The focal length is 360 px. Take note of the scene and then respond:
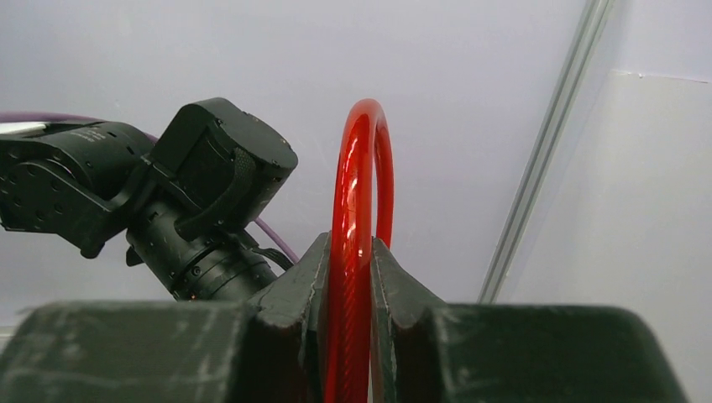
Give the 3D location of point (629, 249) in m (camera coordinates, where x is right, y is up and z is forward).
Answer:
(0.430, -0.075, 0.569)

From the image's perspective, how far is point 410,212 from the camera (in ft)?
2.382

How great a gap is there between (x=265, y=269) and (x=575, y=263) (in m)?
0.625

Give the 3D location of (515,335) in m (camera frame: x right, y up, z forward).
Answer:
(0.014, -0.012, 0.033)

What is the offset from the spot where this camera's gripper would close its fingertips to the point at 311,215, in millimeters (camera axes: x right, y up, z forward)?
(-83, -7, 527)

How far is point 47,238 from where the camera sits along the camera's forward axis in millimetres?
577

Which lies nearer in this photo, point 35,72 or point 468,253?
point 35,72

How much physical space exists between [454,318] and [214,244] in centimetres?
21.5

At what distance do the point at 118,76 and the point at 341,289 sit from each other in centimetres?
56.7

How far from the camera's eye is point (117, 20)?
19.30 inches

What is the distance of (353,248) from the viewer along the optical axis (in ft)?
0.374

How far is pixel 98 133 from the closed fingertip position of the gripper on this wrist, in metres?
0.194

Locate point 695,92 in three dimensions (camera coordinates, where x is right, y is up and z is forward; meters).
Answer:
(0.469, 0.153, 0.500)

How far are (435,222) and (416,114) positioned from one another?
230 millimetres

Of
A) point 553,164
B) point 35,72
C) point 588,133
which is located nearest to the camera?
point 35,72

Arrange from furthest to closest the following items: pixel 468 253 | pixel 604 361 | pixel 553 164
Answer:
pixel 468 253, pixel 553 164, pixel 604 361

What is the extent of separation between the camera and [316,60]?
572mm

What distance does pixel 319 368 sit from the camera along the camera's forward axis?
7.9 cm

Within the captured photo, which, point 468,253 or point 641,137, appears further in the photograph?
point 468,253

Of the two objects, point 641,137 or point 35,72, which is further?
point 641,137

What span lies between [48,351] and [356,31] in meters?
0.606

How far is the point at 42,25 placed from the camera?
474mm

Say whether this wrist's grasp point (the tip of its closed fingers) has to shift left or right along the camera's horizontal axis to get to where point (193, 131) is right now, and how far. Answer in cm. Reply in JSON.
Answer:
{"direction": "left", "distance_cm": 8.9}

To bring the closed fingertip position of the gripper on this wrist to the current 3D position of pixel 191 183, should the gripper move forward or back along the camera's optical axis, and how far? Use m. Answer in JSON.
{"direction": "forward", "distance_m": 0.060}

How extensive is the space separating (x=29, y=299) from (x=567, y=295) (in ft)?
3.138

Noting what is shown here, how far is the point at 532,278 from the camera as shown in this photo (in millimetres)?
751

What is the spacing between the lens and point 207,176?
205 millimetres
